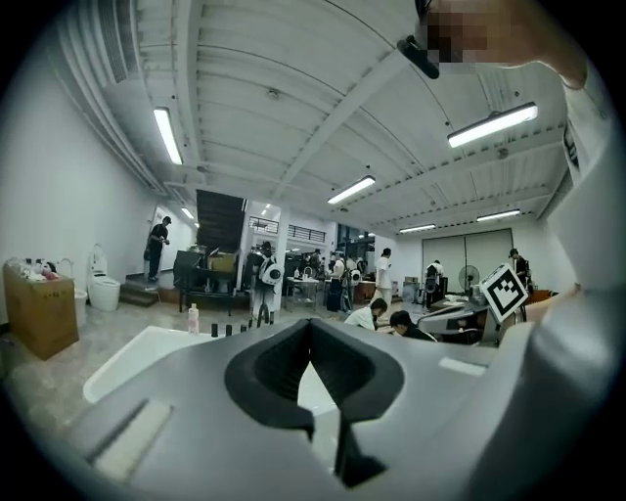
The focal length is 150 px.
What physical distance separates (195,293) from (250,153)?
2923mm

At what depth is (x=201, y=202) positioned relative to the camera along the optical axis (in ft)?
11.23

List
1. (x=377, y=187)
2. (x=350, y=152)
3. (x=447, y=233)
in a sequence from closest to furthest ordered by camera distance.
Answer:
(x=350, y=152) < (x=377, y=187) < (x=447, y=233)

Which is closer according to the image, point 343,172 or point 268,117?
point 268,117

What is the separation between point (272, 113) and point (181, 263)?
3408 mm

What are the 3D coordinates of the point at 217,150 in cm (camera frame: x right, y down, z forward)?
(-165.6, -175.2, 207.8)

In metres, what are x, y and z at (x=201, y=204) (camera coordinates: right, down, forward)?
(-3.041, -1.253, 3.491)

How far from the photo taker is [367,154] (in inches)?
81.05

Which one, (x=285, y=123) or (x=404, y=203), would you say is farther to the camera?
(x=404, y=203)

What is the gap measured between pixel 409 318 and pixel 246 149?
330.9 centimetres

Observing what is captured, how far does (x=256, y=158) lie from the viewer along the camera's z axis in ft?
7.81

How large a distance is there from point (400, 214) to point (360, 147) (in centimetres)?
313.1

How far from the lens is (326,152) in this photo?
2.15m

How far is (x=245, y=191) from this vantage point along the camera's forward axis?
11.475ft

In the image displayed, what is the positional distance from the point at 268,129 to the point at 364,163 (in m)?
1.66

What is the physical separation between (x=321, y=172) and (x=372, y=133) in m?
1.27

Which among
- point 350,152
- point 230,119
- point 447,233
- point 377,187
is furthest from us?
point 447,233

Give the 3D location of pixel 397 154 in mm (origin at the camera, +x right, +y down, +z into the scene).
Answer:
(1369, -1506, 1917)

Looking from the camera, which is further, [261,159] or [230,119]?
[261,159]

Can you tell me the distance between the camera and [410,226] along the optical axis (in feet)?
15.12

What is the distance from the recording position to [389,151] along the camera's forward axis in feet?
6.22

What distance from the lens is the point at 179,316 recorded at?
1.96 m

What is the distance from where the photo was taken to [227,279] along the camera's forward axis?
9.740 ft
